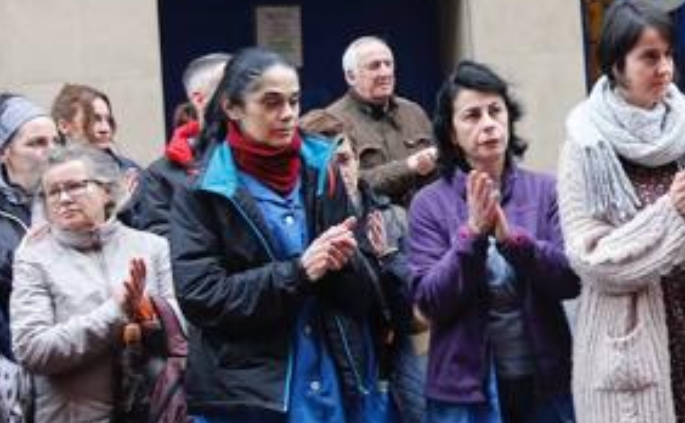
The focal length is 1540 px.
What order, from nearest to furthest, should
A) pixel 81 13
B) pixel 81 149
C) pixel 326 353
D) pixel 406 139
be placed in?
pixel 326 353 → pixel 81 149 → pixel 406 139 → pixel 81 13

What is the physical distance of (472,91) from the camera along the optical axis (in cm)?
468

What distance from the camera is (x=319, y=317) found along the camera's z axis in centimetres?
419

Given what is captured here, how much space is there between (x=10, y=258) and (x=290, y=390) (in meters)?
1.77

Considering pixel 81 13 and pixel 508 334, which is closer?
pixel 508 334

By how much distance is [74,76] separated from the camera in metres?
8.91

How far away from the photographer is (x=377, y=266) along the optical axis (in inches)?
174

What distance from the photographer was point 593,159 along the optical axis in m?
4.28

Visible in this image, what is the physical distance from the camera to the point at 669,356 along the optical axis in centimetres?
424

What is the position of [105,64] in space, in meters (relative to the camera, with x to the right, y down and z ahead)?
(-1.37, -0.85, 8.93)

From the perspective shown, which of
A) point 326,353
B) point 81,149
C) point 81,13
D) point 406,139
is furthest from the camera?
point 81,13

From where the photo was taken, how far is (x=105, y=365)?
15.7 feet

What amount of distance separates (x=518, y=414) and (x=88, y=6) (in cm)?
508

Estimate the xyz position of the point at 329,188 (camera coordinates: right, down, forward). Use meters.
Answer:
(-0.04, -0.06, 4.28)

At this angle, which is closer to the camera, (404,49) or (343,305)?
(343,305)

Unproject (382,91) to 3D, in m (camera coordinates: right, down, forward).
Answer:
(0.17, -0.52, 6.66)

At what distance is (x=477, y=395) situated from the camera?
4.51 m

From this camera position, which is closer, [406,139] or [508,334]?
[508,334]

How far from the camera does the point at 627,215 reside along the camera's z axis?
425 centimetres

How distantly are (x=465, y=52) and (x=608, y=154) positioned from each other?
211 inches

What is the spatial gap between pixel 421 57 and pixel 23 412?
18.6 ft

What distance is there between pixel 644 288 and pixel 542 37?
5389mm

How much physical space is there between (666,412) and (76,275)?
183cm
